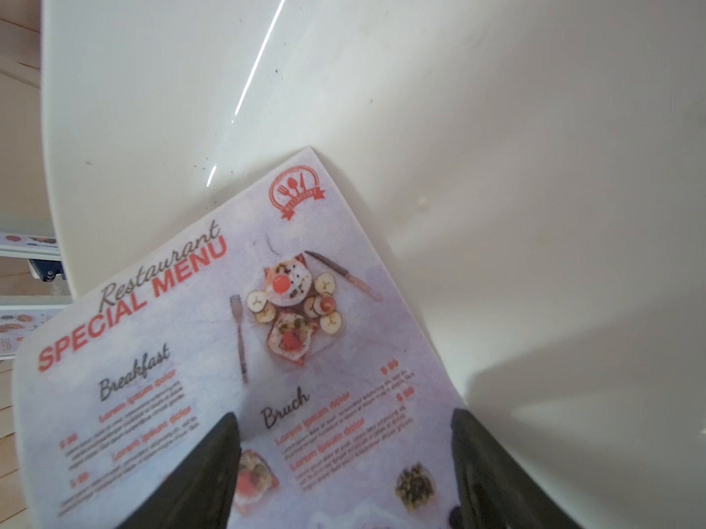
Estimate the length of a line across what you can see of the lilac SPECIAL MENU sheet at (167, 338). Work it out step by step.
Physical size ~ 15.3 cm
Edge pixels: (24, 338), (425, 338)
Apparent size = 425 - 24 = 401 px
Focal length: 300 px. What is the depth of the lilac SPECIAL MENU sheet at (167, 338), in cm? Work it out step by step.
Distance = focal length * physical size / apparent size = 300 * 15.3 / 401 = 11.4 cm
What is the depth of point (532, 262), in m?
0.08
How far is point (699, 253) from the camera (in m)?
0.06
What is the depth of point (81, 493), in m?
0.10
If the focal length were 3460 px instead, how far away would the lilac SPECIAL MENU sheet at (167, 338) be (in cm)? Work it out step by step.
Distance = focal length * physical size / apparent size = 3460 * 15.3 / 401 = 132.0 cm
